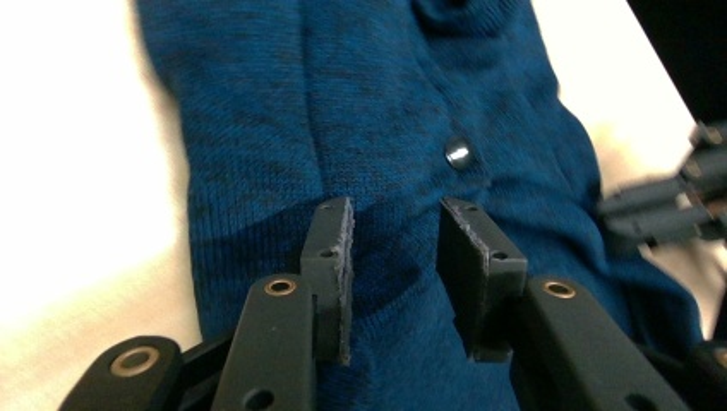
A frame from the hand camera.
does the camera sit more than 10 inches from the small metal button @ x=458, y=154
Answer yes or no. no
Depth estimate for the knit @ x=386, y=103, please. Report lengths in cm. 13.0 centimetres
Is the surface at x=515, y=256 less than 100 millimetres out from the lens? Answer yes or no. yes
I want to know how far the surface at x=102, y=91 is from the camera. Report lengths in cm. 10.2 centimetres
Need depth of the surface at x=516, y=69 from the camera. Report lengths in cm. 19.6 centimetres
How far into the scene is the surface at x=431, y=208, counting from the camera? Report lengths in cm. 13.1 centimetres
